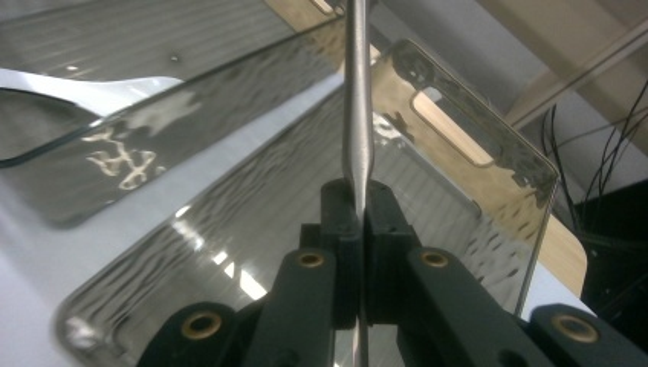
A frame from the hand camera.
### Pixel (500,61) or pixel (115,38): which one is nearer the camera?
pixel (115,38)

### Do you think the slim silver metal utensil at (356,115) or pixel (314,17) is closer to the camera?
the slim silver metal utensil at (356,115)

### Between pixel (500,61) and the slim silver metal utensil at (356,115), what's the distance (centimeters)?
about 187.3 cm

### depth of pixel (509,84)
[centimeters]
about 169.2 cm

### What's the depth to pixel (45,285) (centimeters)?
about 16.7 cm

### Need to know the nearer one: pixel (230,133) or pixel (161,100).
pixel (161,100)

